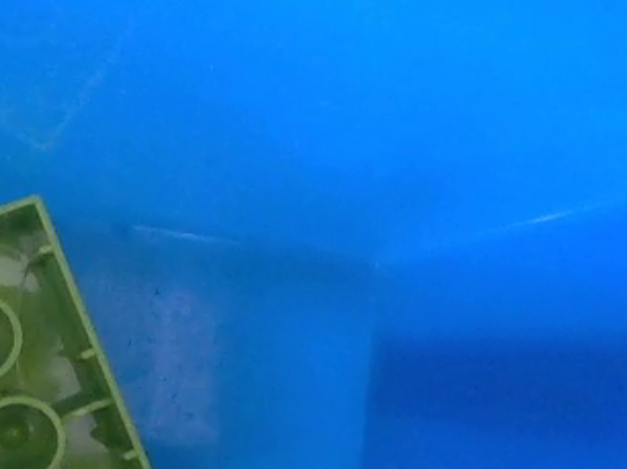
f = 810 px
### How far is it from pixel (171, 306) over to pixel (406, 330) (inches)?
1.7 inches

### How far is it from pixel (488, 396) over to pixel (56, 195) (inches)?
2.9 inches

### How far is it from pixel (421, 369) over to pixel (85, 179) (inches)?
2.6 inches

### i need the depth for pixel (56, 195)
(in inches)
5.0 inches

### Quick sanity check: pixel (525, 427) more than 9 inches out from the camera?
no

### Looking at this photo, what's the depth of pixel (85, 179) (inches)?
4.7 inches

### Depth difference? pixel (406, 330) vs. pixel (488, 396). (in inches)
0.9 inches

